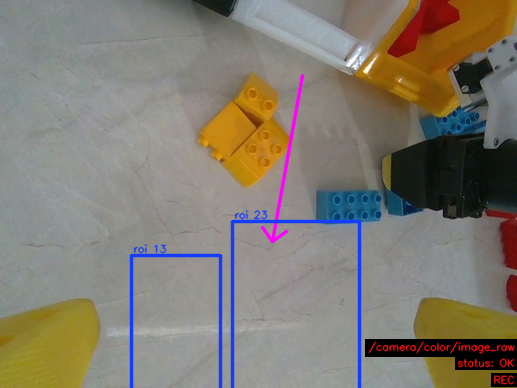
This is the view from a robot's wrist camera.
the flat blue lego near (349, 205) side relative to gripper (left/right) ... Right
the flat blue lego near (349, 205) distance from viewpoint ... 30.5 cm
